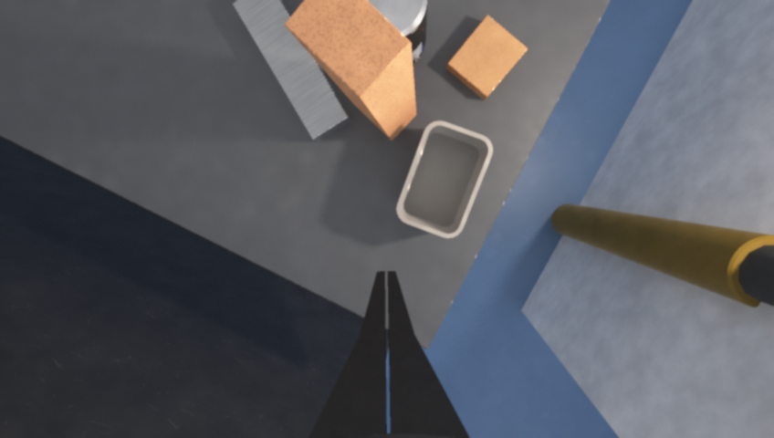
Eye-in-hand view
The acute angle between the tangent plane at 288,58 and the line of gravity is 90 degrees.
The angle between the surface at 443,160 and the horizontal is 0 degrees.
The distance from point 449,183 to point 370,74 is 0.269 m.
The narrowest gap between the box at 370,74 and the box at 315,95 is 0.013 m.
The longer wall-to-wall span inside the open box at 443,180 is 0.111 m.
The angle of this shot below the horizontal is 82 degrees.
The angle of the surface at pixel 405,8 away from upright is 90 degrees.
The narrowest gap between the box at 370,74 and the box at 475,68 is 0.066 m.
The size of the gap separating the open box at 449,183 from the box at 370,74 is 0.027 m.
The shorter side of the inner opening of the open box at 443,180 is 0.069 m.
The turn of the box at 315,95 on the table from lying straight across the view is 59 degrees.
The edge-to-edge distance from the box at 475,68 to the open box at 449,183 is 0.052 m.
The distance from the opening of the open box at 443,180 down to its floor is 0.067 m.
